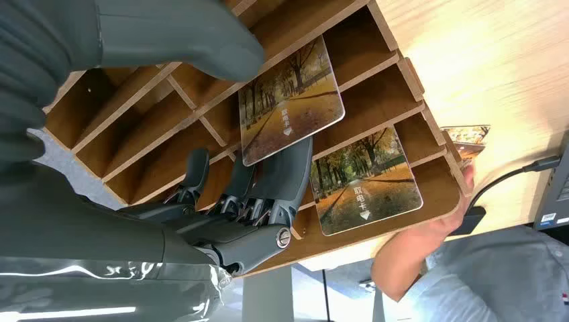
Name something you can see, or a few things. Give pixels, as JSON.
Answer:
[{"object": "card", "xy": [291, 100]}]

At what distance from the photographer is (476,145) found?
0.939 feet
